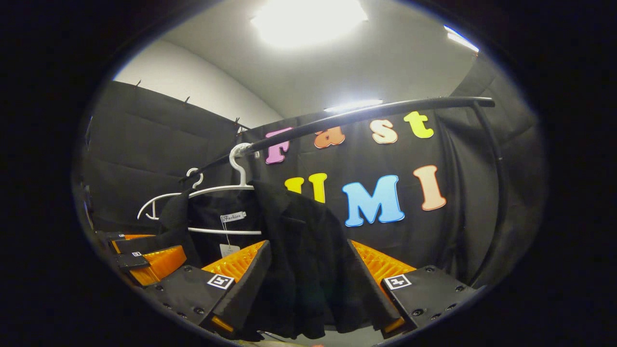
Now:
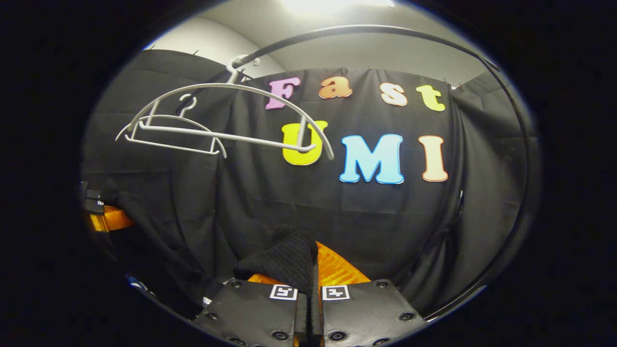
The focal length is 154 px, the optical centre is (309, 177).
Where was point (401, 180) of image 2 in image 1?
[402, 216]
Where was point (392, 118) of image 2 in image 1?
[385, 157]
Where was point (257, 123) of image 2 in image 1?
[260, 178]
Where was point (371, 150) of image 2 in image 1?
[371, 194]
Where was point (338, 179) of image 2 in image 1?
[344, 225]
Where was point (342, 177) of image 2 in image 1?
[347, 223]
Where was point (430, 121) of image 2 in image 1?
[421, 150]
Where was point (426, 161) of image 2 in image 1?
[423, 192]
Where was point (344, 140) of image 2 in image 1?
[344, 188]
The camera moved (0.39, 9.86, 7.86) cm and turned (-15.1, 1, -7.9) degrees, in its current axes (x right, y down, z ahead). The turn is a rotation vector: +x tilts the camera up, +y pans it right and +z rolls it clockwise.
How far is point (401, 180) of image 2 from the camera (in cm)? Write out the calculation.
In image 1: (402, 216)
Lens distortion: too large to triangulate
Estimated depth ≈ 71.7 cm
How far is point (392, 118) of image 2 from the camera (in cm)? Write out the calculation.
In image 1: (385, 157)
Lens distortion: too large to triangulate
Estimated depth ≈ 76.0 cm
